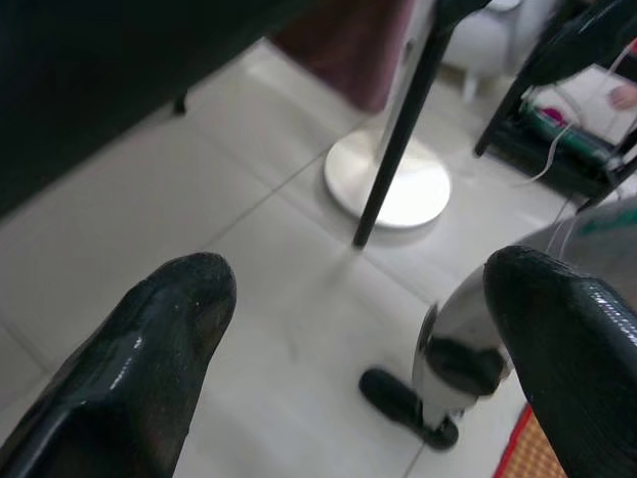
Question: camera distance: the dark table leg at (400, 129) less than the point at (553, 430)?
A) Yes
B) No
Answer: B

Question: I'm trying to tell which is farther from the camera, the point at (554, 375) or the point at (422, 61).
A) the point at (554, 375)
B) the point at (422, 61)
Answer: B

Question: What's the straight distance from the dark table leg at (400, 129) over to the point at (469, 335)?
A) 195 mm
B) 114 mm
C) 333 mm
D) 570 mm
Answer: C

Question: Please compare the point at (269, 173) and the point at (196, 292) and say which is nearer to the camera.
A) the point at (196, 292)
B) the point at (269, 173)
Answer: A

